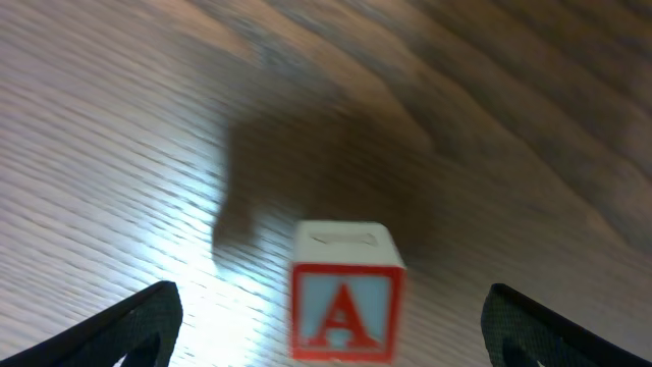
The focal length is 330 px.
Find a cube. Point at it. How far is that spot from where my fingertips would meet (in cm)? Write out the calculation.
Where the fingertips would meet: pixel (325, 301), depth ~ 9.5 cm
Cube: pixel (347, 266), depth ~ 8.4 cm
Forward = object depth - fingertip depth = 8.4 - 9.5 = -1.1 cm
Right of the fingertips ~ 0.6 cm
Down from the fingertips ~ -1.3 cm
Distance = sqrt(forward**2 + right**2 + down**2) = sqrt((-1.1)**2 + 0.6**2 + (-1.3)**2) = 1.8 cm
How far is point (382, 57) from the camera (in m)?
0.100
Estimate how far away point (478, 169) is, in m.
0.108
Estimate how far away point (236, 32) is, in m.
0.099
